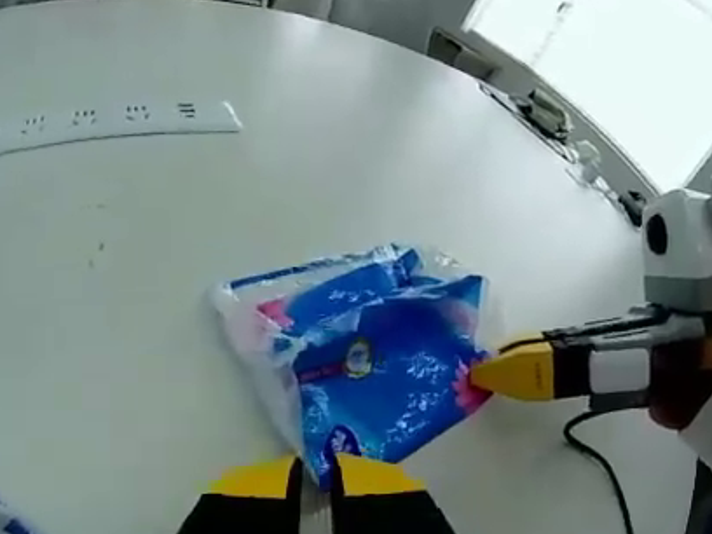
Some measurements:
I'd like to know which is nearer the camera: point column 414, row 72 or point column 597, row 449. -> Point column 597, row 449.
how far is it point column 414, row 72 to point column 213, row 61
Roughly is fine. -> 50cm.
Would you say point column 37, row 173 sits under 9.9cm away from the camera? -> No.
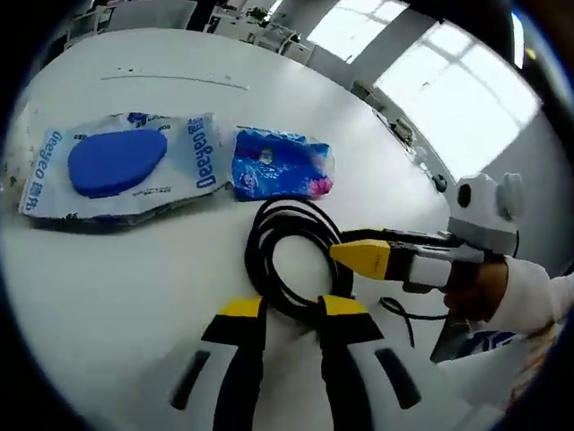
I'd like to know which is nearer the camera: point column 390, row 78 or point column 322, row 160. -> Point column 322, row 160.
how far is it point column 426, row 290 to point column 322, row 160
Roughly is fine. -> 19cm.
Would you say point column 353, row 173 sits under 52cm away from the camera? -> Yes.
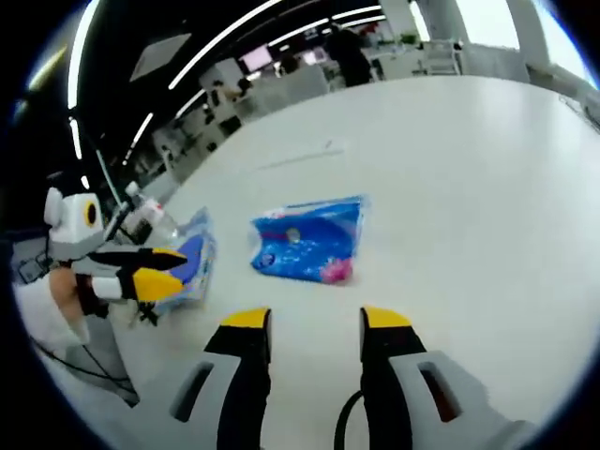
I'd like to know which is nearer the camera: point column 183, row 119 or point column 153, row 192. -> Point column 153, row 192.
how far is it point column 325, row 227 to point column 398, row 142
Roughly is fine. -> 21cm.
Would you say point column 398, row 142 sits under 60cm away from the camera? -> Yes.
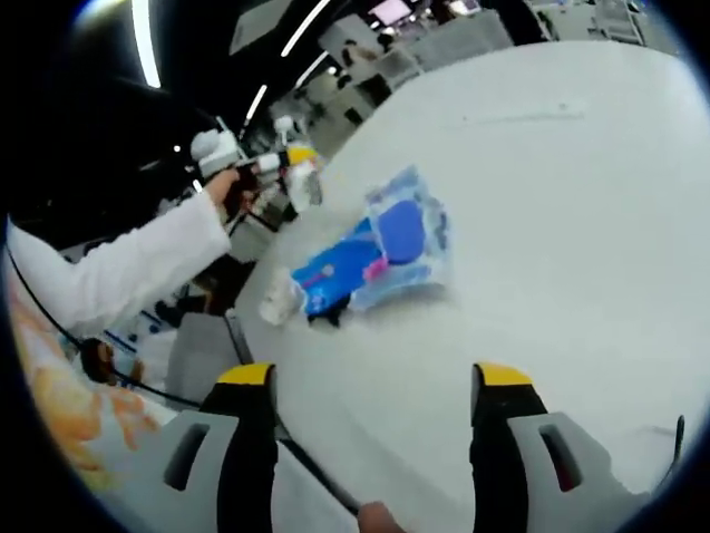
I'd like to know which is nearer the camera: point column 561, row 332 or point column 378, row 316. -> Point column 561, row 332.
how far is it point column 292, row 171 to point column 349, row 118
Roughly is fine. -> 423cm.
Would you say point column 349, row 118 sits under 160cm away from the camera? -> No.
